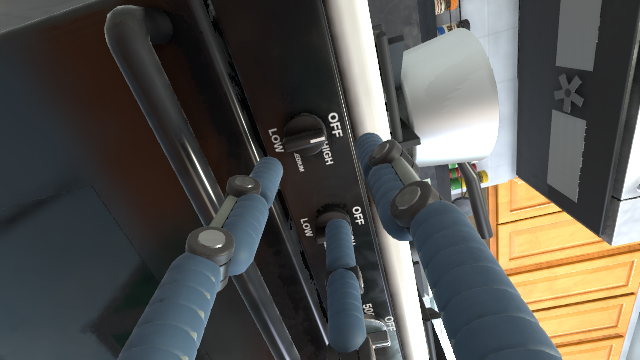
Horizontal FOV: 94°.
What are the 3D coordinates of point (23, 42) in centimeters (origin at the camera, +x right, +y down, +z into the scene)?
(-20.8, -9.7, 21.2)

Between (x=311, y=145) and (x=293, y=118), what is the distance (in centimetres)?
2.7

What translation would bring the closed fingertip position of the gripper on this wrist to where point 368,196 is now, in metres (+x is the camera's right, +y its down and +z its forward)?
(0.042, 0.008, 0.113)

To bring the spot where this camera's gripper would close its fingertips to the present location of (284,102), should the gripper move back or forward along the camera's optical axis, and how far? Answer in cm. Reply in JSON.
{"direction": "forward", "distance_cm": 6.8}

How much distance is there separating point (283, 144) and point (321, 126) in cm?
3.4

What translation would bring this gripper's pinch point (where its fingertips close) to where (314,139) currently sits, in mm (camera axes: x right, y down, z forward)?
(-7, -37, 56)

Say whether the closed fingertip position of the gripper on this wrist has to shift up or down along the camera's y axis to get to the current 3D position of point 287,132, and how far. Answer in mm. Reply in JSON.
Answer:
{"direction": "up", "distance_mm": 45}

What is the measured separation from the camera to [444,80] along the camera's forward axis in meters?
0.324

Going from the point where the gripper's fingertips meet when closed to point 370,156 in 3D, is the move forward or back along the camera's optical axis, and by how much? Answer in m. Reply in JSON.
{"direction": "back", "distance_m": 0.035}

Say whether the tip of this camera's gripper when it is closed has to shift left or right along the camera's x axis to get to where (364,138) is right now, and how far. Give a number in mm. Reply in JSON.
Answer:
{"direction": "right", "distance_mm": 20}

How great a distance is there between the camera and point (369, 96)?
229 mm

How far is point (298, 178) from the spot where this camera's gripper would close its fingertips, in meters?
0.101

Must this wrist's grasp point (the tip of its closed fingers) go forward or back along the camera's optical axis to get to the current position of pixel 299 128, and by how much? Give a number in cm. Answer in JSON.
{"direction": "forward", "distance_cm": 6.9}

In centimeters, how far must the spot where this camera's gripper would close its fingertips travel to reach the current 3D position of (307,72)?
10.6

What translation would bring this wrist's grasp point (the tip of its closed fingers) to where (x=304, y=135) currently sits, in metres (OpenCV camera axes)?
(-0.015, -0.041, 0.059)

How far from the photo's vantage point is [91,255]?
0.296m

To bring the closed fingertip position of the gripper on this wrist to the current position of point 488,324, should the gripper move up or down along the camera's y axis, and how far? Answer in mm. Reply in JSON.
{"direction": "down", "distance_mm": 17}

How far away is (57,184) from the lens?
262 mm

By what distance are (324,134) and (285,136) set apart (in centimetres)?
3.4

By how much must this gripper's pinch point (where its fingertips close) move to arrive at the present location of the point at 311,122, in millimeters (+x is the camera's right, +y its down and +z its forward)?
(-10, -52, 67)
